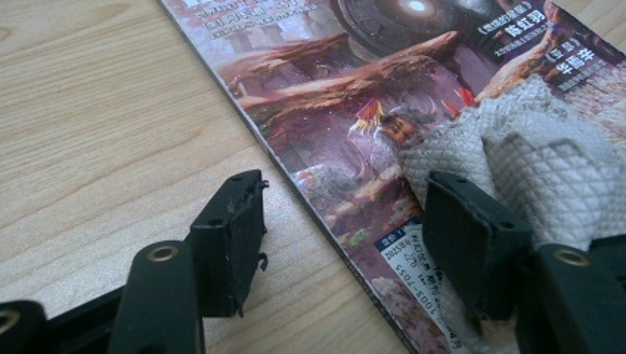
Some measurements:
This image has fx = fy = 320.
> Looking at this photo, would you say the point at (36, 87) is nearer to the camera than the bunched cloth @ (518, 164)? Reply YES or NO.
NO.
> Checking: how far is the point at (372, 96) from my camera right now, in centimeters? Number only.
14
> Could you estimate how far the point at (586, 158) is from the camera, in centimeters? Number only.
7
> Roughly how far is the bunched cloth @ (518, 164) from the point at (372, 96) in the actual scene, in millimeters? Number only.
74
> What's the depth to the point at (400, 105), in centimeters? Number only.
14
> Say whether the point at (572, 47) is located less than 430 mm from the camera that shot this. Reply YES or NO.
YES.
